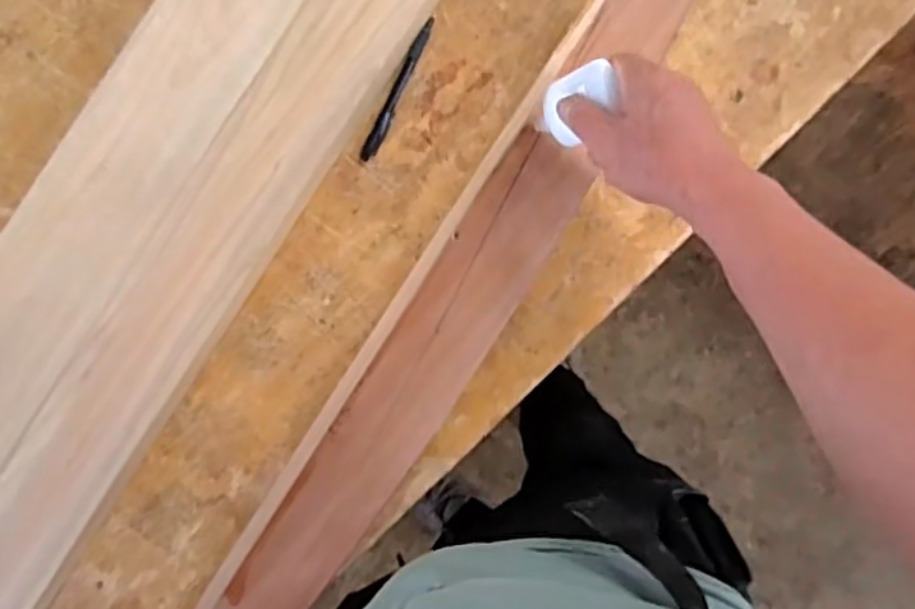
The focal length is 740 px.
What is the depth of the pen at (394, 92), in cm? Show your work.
Edge pixels: (432, 18), (363, 163)
Physical size parallel to the image plane ≈ 13.4 cm
Size in the image = √((432 - 363)² + (163 - 18)²) = 161 px
Distance = focal length × physical size / size in the image = 740 × 13.4 / 161 = 61.6 cm
